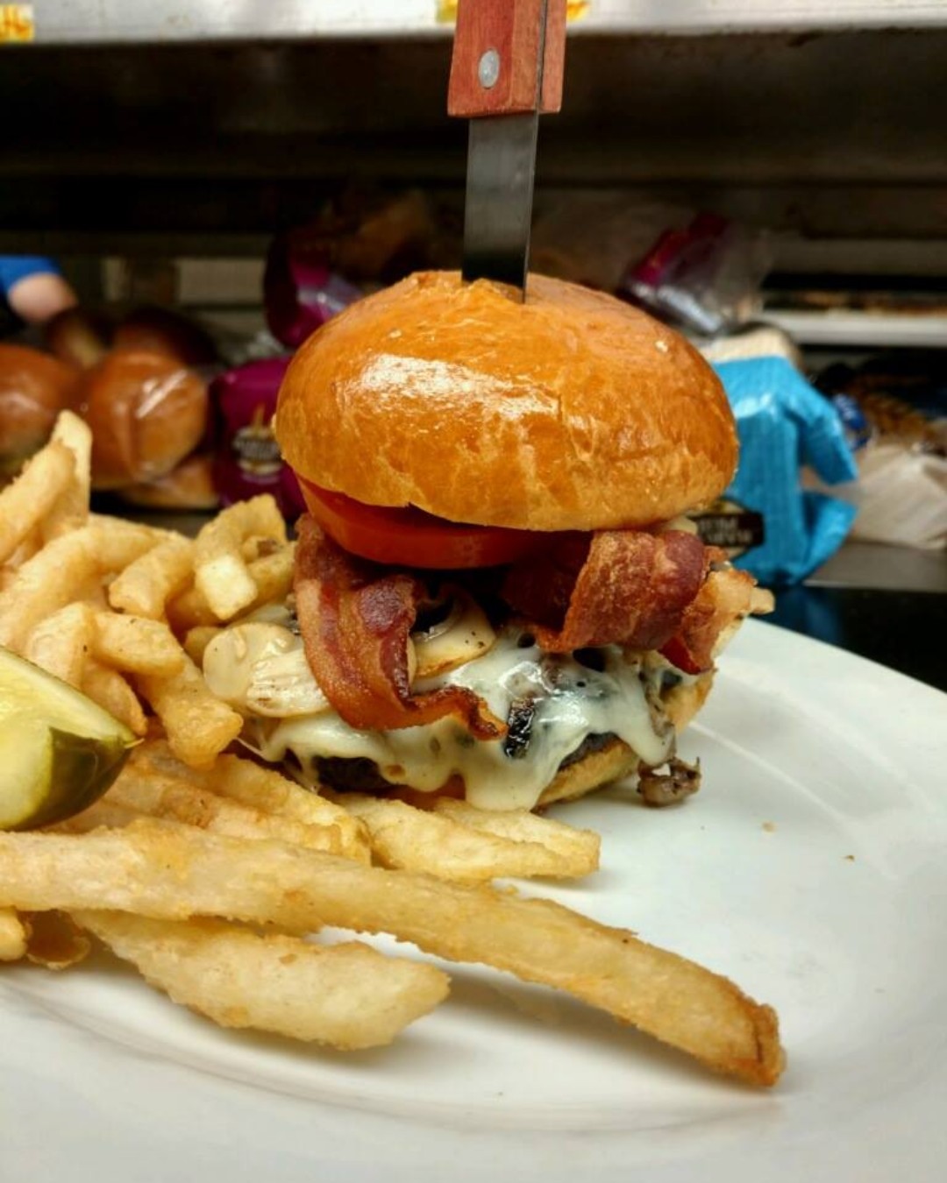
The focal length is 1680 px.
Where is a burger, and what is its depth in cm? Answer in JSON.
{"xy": [494, 551], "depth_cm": 41.9}
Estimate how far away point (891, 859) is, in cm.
41.9
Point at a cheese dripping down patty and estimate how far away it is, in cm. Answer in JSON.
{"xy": [445, 744], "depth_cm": 41.5}
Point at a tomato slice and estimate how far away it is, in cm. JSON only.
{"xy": [413, 534], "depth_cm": 41.3}
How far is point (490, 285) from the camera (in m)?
0.429
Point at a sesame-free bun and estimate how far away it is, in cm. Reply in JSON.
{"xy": [506, 407], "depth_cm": 39.9}
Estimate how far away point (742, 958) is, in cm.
38.2
